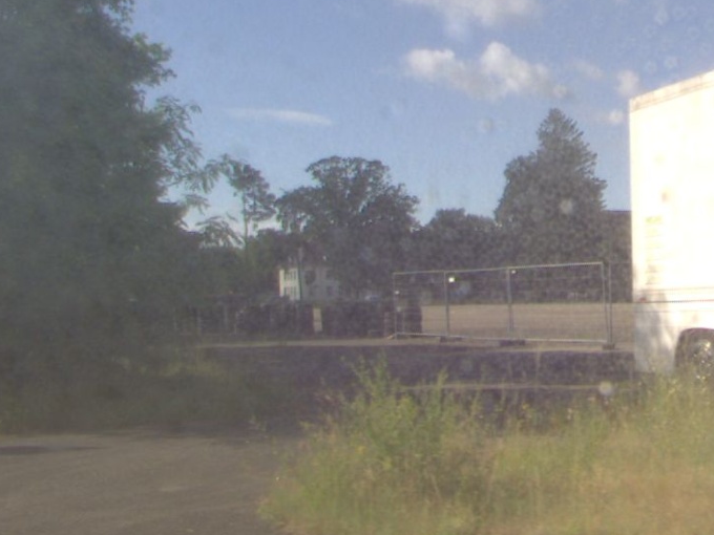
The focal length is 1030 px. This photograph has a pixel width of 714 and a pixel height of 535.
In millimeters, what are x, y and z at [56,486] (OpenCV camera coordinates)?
(-2143, 1562, 8222)

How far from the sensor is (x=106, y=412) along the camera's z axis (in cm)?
1236

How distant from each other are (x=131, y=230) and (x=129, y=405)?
7.79 feet

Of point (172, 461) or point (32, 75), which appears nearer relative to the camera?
point (172, 461)

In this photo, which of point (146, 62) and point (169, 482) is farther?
point (146, 62)

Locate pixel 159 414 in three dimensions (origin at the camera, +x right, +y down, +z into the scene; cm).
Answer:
(-220, 165, 1263)

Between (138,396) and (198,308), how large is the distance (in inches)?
84.0

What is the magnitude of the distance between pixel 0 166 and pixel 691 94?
9.24 metres

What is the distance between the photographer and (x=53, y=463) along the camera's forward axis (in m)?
9.39

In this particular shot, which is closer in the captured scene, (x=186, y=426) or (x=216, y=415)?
(x=186, y=426)

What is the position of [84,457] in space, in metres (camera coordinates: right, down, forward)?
(-2.28, 1.59, 9.60)

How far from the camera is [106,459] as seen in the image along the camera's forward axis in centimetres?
946

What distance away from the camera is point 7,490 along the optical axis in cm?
814

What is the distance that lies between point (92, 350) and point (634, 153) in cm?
695

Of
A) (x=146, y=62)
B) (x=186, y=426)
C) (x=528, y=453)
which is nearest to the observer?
(x=528, y=453)

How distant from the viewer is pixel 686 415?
350 inches

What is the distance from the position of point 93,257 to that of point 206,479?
614 cm

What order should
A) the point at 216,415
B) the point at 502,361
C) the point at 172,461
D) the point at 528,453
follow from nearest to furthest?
the point at 528,453, the point at 172,461, the point at 216,415, the point at 502,361

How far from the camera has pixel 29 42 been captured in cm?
1343

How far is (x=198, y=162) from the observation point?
1436 centimetres

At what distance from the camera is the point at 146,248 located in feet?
45.4

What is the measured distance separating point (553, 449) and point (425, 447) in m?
1.65

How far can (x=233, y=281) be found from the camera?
49.1ft
